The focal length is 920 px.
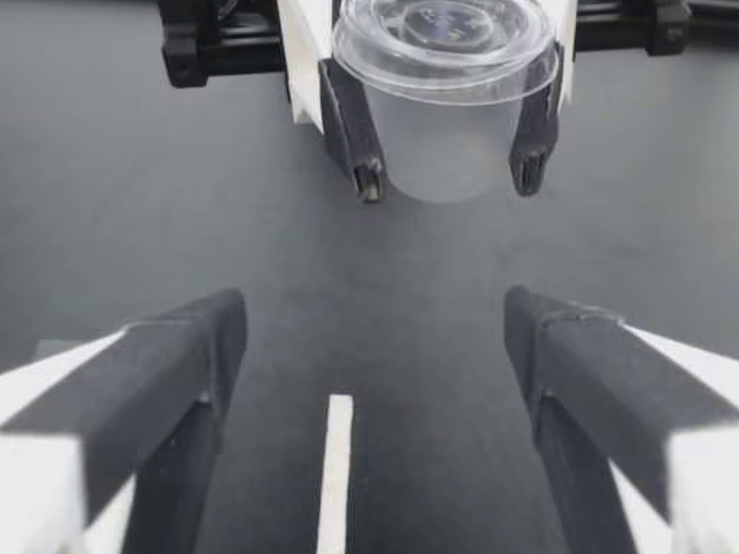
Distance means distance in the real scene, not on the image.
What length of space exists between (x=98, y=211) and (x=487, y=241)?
0.586ft

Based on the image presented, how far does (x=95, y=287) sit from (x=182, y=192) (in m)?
0.071

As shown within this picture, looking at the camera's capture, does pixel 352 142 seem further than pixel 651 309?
No

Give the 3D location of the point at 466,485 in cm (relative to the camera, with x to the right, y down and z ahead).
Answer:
(3.5, 7.5, 32.9)

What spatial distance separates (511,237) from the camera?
1.408 feet

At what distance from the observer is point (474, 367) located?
37.0cm

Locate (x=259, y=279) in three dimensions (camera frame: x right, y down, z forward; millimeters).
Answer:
(-47, 1, 399)

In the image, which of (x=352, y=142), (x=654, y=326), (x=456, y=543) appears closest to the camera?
(x=352, y=142)

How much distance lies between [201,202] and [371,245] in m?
0.084

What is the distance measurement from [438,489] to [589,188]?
0.198 m

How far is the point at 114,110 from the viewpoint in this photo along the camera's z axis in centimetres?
48.3

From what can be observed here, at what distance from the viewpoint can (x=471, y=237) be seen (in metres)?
0.428

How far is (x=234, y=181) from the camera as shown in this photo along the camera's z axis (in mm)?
447

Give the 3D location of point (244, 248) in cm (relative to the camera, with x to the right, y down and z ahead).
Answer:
(-5.6, -1.3, 41.3)

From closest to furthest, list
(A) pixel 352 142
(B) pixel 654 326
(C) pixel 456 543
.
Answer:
(A) pixel 352 142 < (C) pixel 456 543 < (B) pixel 654 326

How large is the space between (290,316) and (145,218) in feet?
0.298

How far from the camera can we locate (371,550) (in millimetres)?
309

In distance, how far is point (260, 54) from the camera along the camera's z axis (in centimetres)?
24.3

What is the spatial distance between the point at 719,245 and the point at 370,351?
182 mm

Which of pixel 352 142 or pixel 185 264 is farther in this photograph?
pixel 185 264

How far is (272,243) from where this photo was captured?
0.417 meters

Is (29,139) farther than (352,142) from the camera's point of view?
Yes

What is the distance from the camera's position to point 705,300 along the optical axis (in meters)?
0.405
